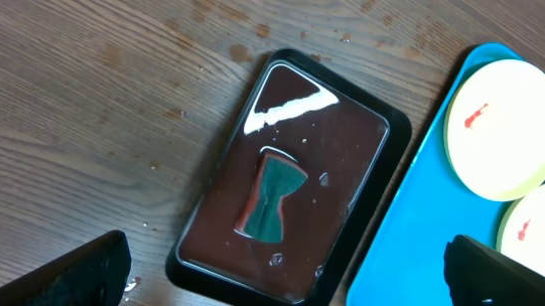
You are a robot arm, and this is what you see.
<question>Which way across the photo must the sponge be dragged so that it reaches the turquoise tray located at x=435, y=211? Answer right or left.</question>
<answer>right</answer>
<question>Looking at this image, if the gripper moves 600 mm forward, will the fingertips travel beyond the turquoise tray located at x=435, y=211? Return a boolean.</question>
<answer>true</answer>
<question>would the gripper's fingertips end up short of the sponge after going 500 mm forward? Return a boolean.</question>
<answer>false</answer>
